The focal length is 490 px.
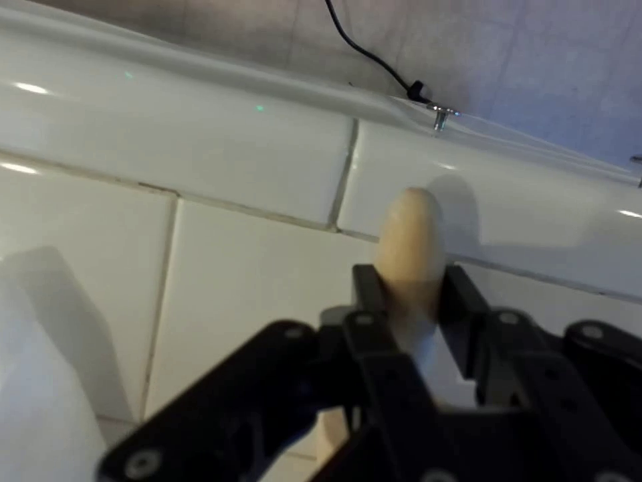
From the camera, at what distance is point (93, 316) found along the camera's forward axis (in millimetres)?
207

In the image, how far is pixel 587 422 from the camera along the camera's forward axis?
8.3 cm

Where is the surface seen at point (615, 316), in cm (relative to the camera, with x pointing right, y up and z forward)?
(12.4, -3.2, 20.6)

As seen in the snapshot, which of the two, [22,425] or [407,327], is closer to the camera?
[407,327]

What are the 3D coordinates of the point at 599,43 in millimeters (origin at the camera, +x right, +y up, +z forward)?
(601, 426, 1060)

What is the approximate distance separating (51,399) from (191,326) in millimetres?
60

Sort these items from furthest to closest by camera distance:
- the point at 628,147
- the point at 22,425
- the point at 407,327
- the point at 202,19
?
the point at 628,147 → the point at 202,19 → the point at 22,425 → the point at 407,327

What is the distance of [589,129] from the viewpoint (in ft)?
3.67

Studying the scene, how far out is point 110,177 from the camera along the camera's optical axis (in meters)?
0.19

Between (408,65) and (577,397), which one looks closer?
(577,397)

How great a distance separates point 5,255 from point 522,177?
0.680 feet

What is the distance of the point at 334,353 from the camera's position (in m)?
0.12

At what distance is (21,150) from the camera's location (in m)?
0.18

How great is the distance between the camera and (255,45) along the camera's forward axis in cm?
106.2

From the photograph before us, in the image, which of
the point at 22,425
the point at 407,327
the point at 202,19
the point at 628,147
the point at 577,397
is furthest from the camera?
the point at 628,147

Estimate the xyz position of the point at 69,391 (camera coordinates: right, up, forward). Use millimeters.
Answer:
(-105, -63, 205)

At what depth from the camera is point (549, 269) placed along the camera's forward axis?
199 mm

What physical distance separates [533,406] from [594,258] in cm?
13.2

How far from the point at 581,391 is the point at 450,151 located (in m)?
0.11

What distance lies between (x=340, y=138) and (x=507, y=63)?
3.401 feet

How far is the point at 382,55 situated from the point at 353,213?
968 millimetres

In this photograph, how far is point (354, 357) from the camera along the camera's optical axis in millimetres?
108
